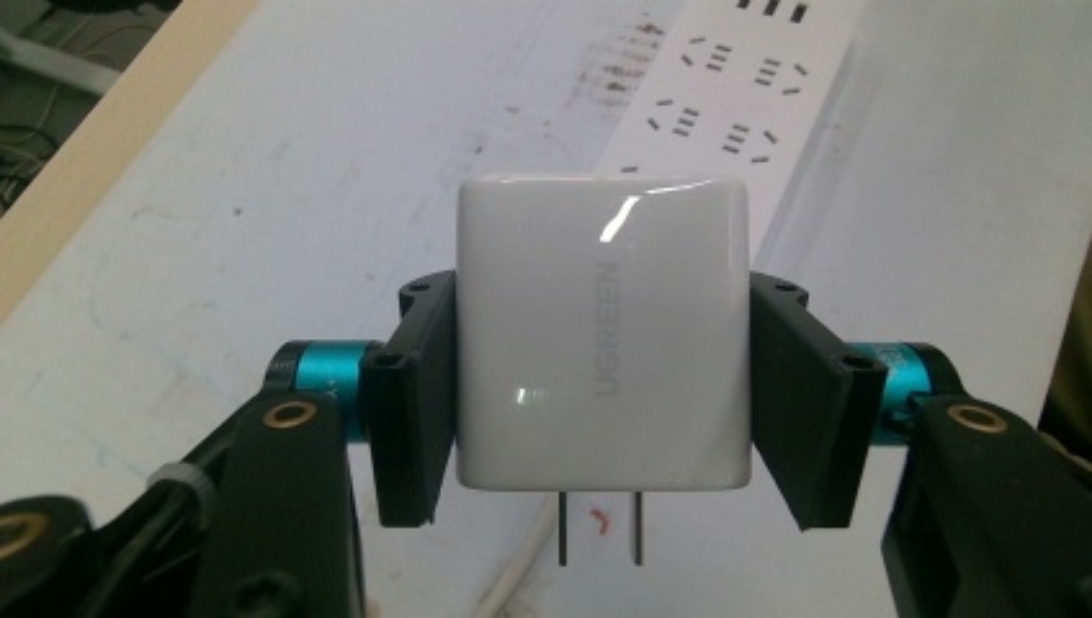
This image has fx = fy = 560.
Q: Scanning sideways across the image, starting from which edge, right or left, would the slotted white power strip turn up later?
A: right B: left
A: B
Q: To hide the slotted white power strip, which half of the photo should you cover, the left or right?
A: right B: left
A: A
